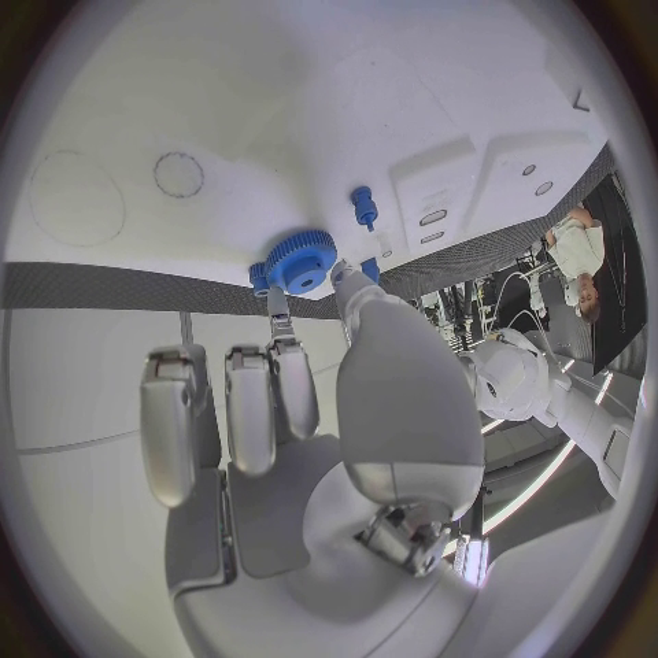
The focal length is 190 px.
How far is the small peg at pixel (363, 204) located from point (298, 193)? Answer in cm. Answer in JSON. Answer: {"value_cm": 4.0}
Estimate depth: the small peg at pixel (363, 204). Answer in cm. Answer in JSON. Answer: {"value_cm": 10.2}
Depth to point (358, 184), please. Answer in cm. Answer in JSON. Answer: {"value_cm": 9.8}
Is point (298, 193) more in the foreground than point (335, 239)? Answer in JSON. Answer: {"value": true}
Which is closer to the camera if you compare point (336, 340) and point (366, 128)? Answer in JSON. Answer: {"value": "point (366, 128)"}
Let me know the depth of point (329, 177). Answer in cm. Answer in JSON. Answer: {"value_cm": 8.9}
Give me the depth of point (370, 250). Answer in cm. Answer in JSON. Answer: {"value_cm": 18.7}
